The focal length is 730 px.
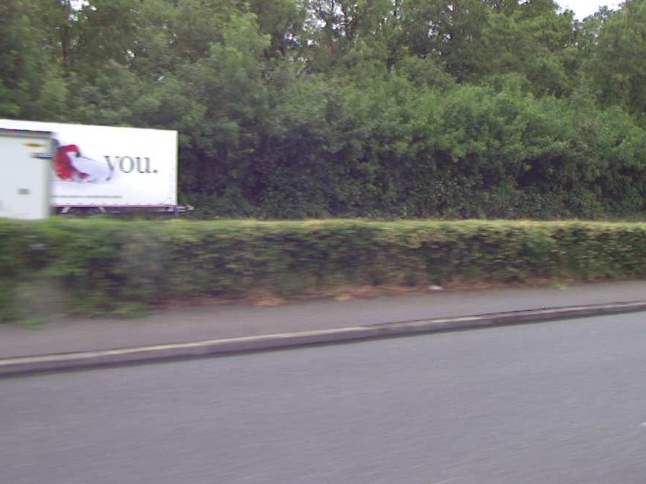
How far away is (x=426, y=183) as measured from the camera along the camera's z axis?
34.7 m

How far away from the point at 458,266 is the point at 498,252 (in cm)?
88

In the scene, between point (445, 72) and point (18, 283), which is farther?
point (445, 72)

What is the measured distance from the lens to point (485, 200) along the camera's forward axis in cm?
3784

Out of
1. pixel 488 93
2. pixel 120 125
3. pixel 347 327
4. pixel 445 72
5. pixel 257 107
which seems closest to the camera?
pixel 347 327

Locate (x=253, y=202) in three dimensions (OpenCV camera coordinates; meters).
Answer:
(-2.86, -1.53, 29.49)

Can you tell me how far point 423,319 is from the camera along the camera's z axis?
8.62 meters

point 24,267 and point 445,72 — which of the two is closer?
point 24,267

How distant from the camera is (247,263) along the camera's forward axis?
906 centimetres

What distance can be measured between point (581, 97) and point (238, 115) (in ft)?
73.6

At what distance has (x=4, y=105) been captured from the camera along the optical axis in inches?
849

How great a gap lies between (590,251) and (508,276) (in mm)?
2301

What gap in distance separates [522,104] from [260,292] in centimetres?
3023

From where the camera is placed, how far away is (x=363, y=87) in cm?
3549

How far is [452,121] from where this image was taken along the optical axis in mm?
34767

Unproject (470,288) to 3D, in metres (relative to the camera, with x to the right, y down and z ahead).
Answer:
(2.10, 0.64, 10.76)

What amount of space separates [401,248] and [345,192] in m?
21.7

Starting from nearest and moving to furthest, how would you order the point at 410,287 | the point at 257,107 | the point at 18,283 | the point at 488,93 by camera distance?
the point at 18,283
the point at 410,287
the point at 257,107
the point at 488,93

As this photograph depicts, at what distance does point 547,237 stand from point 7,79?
17.9 m

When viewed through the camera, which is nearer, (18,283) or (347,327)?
(18,283)

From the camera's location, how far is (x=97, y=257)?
25.9ft

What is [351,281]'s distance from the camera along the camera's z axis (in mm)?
10097

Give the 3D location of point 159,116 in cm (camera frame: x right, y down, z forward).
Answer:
(-599, -442, 2606)
